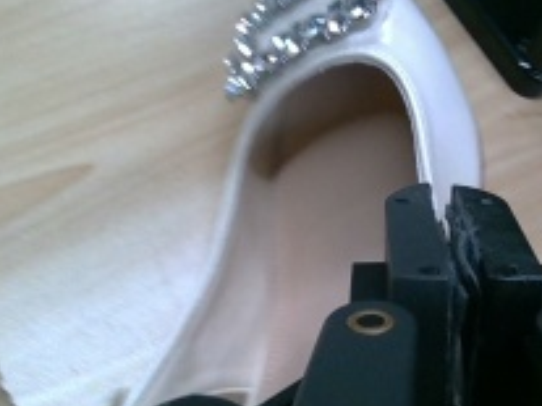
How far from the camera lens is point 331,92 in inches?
7.10

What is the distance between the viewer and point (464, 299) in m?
0.083

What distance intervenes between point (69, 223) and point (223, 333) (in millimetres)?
58

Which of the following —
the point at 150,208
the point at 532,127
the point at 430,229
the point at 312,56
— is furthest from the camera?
the point at 532,127

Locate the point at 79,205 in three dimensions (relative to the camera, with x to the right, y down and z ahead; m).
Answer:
(-0.058, 0.001, 0.194)

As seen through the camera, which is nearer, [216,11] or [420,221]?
[420,221]

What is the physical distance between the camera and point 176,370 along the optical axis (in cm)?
17.9

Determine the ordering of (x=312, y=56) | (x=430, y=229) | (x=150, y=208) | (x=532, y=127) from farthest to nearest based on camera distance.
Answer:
(x=532, y=127) → (x=150, y=208) → (x=312, y=56) → (x=430, y=229)

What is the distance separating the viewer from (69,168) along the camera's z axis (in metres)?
0.198

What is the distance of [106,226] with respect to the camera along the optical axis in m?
0.192

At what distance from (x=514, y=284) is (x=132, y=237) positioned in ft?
0.460

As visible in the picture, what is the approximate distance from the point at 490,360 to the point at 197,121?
15.1 cm

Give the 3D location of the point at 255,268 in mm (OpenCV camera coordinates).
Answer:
(-4, 22, 193)

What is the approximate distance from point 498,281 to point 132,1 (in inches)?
7.48

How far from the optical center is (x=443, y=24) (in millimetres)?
240

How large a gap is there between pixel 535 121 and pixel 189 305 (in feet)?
0.515

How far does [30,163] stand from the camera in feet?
0.647

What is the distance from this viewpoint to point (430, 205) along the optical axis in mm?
99

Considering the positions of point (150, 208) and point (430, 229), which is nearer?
point (430, 229)

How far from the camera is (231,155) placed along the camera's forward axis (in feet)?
0.673

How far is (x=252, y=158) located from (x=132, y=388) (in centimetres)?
8.1

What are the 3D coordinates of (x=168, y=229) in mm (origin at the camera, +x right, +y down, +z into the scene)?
(-32, 9, 194)

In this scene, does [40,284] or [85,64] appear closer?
[40,284]
